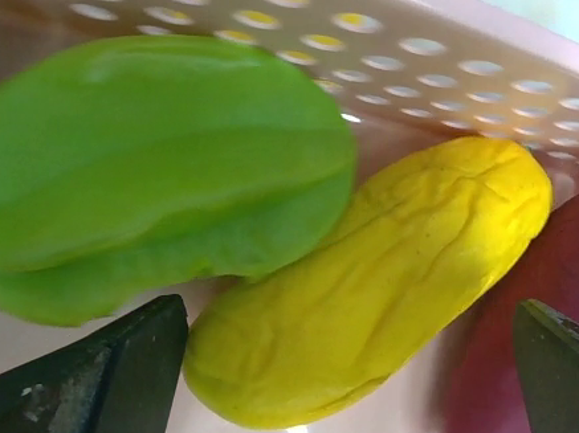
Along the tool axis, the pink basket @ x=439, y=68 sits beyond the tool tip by 28 mm.
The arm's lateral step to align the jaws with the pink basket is 21 mm to the right.
